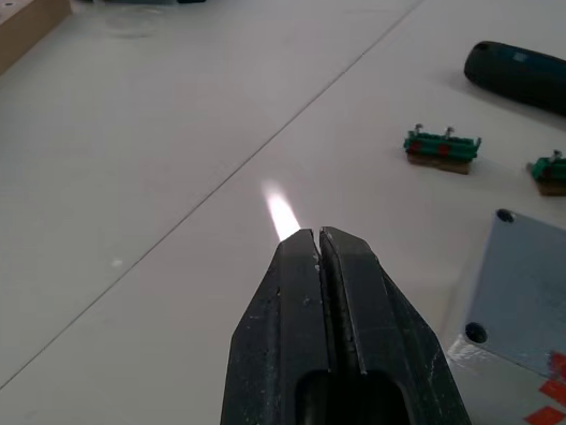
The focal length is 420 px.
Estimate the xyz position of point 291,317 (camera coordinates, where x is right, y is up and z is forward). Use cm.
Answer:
(0.1, -1.6, 6.5)

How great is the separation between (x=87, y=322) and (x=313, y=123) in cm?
20.8

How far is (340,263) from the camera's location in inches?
2.98

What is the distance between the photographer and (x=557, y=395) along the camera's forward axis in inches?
5.56

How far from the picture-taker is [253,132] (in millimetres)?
314

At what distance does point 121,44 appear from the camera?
1.321 ft

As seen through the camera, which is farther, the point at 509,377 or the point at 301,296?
the point at 509,377

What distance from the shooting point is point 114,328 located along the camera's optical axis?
0.655 ft

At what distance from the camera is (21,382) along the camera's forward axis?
7.10 inches

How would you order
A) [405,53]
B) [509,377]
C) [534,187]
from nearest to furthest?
[509,377] < [534,187] < [405,53]

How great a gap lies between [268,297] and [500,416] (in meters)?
0.144

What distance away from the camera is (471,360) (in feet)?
0.499

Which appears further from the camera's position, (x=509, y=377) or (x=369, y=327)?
(x=509, y=377)

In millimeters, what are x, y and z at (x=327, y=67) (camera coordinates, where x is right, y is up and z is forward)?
(40, 133, 383)

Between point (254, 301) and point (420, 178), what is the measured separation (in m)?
0.237

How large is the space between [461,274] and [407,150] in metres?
0.103

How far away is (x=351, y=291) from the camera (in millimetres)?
69

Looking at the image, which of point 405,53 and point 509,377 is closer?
point 509,377

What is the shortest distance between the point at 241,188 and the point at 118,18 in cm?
27.5

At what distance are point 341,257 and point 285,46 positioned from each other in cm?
37.1

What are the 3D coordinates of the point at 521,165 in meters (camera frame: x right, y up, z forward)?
(0.168, 0.033, 0.297)

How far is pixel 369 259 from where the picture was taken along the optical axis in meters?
0.077

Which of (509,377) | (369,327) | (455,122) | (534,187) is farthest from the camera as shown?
(455,122)
